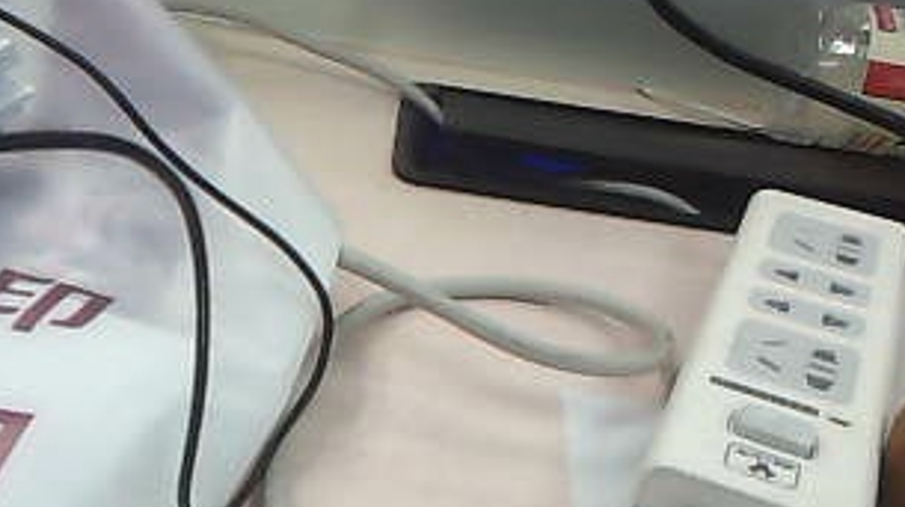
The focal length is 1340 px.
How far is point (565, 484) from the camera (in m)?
0.381
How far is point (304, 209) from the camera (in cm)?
41.1
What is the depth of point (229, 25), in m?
0.662
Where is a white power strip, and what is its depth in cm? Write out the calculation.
Pixel: (767, 458)
Opposite edges: (678, 385), (881, 443)
Size in pixels = sqrt((881 - 678)^2 + (443 - 385)^2) = 211 px
Physical size: about 5.4 cm
Depth = focal length * physical size / size in pixels = 1340 * 5.4 / 211 = 34.3 cm
